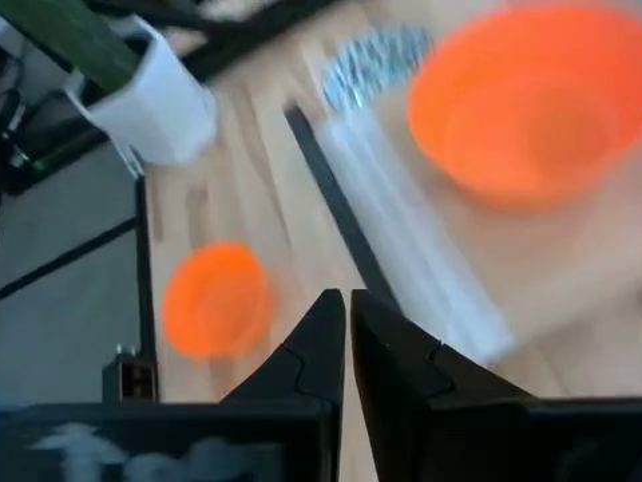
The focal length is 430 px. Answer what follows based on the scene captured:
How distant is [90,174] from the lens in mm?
2176

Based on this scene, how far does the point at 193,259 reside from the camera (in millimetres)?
464

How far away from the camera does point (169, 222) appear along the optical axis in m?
0.57

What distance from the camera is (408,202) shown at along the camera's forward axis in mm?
274

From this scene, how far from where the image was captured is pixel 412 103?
237 millimetres

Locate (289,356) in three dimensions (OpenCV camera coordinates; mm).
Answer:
(-5, 19, 71)

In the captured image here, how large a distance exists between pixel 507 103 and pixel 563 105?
0.03 metres

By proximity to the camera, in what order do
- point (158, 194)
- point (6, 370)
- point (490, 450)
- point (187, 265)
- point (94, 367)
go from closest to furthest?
point (490, 450)
point (187, 265)
point (158, 194)
point (94, 367)
point (6, 370)

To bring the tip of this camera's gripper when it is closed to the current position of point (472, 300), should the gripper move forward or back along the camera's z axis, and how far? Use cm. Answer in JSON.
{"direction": "forward", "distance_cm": 12.5}

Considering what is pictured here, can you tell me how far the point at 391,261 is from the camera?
0.860ft

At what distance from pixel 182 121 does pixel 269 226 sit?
189mm

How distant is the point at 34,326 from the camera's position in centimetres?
189.4

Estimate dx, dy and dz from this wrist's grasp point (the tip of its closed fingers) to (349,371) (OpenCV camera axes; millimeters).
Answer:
(17, 98, 281)

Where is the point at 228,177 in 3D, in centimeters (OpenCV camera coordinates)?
(-12.0, -8.2, 56.0)

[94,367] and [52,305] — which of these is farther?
[52,305]

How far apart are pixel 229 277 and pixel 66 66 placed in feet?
1.12

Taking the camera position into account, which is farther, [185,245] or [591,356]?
[185,245]

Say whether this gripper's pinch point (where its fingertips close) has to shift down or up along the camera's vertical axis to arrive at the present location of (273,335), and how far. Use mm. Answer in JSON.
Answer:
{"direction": "down", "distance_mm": 77}

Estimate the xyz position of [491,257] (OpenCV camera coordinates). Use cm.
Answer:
(9.3, 0.9, 24.0)

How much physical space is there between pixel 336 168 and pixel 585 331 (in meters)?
0.23

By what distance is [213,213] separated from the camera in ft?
1.78

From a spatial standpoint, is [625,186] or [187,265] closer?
[625,186]

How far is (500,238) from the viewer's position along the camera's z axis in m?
0.24

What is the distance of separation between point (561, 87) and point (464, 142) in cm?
5.9

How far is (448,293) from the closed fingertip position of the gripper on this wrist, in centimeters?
14.6

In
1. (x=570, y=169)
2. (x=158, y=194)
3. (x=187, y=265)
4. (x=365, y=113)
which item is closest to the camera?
(x=570, y=169)

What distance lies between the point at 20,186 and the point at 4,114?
7.604 ft
